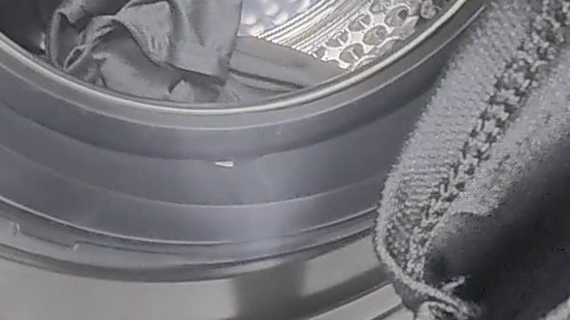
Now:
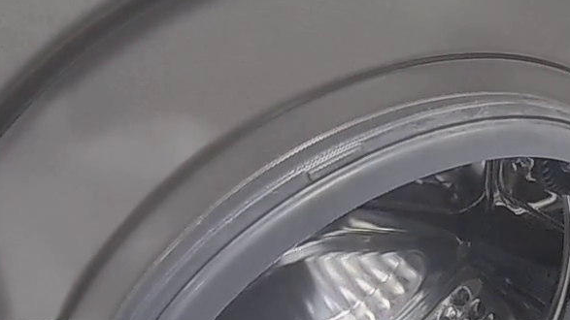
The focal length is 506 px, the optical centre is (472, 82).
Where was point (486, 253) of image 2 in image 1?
out of view
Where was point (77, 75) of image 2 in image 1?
out of view
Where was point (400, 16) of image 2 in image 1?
out of view
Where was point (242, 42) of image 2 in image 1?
out of view
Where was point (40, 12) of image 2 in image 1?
out of view
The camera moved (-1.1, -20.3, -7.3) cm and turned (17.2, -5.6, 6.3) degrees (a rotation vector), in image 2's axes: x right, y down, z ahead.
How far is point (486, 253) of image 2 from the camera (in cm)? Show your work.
Same point in image 1: out of view, so can't triangulate
Depth by eye ≈ 55.7 cm
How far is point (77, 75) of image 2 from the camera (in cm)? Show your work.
Same point in image 1: out of view, so can't triangulate
Depth by eye ≈ 10.9 cm
